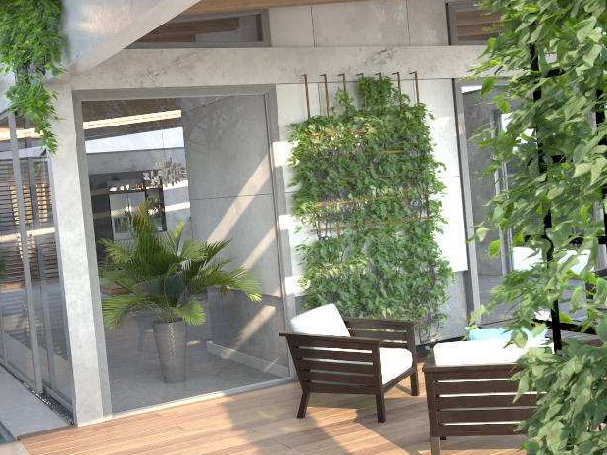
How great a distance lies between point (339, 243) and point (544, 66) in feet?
18.7

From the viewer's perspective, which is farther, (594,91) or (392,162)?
(392,162)

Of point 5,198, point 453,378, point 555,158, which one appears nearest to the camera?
point 555,158

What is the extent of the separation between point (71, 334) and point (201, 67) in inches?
97.0

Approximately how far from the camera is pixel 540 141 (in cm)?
217

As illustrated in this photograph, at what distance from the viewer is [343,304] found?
7716mm

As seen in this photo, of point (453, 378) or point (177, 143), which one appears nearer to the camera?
point (453, 378)

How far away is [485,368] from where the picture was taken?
4.90 m

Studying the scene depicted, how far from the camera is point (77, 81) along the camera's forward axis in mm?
6844

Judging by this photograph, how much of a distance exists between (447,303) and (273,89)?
2.81 m

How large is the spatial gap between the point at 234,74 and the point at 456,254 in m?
2.90

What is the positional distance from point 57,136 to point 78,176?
52 cm

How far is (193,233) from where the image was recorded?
24.2 ft

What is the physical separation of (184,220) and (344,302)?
1.65 metres

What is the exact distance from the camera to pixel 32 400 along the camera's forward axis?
8.06m

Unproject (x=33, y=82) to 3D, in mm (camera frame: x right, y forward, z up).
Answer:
(-1998, 6387, 1071)

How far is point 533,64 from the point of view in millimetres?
2236

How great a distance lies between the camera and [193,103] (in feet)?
24.2

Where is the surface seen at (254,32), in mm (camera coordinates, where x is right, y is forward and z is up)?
(-434, 7645, 1718)

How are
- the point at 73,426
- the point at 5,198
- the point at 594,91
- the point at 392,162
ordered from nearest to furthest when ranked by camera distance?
1. the point at 594,91
2. the point at 73,426
3. the point at 392,162
4. the point at 5,198

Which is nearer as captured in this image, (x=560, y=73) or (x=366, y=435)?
(x=560, y=73)

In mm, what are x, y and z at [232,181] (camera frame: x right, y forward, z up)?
(-615, 7547, 397)

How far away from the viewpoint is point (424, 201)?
8339 mm
